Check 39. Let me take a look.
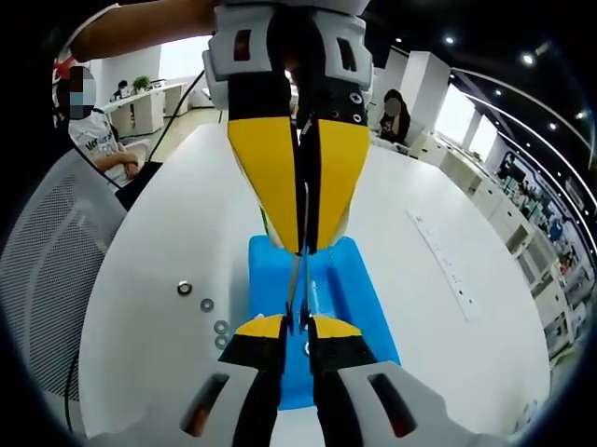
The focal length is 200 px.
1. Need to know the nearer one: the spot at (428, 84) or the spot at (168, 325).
spot at (168, 325)
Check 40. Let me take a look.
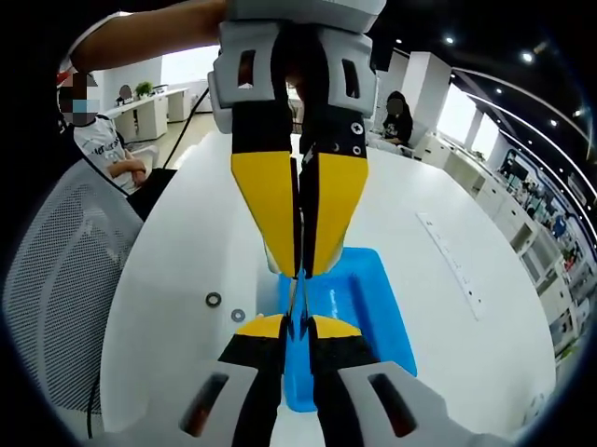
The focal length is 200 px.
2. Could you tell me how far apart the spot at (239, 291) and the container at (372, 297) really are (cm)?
16.0
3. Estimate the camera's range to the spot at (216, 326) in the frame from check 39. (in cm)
17.3
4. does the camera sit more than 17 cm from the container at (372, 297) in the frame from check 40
Yes.
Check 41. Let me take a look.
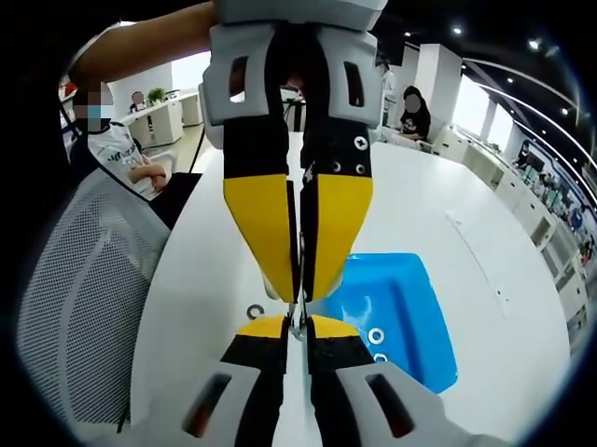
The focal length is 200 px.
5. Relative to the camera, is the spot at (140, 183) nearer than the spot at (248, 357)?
No.
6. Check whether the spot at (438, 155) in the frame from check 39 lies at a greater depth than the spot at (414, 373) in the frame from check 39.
Yes.
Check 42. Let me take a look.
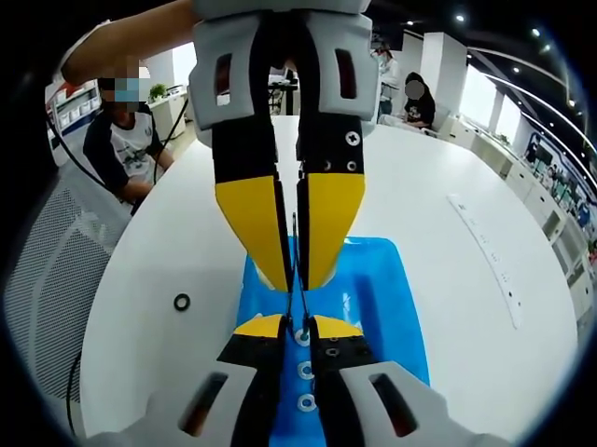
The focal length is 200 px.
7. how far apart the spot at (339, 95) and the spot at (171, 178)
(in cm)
36.2
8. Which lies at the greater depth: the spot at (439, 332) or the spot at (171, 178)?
spot at (171, 178)
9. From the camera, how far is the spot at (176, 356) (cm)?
12.1
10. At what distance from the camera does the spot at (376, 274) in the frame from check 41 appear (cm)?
23.3
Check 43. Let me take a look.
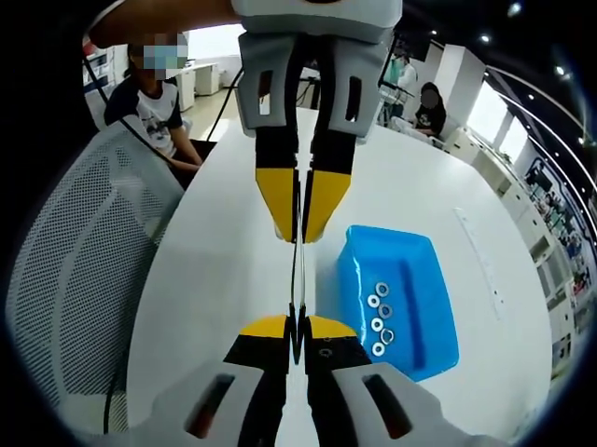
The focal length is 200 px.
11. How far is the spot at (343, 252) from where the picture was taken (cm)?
22.6
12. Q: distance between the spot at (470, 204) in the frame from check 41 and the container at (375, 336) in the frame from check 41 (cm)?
55.1
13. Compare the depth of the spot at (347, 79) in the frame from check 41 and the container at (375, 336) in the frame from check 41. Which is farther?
container at (375, 336) in the frame from check 41
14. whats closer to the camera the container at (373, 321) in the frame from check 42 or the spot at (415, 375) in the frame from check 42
spot at (415, 375) in the frame from check 42
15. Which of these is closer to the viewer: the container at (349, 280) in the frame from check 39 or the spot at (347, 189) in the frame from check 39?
spot at (347, 189) in the frame from check 39
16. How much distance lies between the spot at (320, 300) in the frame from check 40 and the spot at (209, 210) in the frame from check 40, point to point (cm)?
23.1
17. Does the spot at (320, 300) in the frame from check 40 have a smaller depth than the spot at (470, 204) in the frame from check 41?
Yes.
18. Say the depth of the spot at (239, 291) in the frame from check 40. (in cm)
22.0
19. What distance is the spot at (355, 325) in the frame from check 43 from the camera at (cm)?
16.0
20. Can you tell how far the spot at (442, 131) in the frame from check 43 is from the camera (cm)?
163.2
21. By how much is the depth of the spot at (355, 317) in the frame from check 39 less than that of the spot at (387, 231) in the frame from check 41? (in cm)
12.8
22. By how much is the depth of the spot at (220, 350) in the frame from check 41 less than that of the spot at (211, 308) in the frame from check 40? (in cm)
3.1
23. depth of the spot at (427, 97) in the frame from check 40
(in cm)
274.0
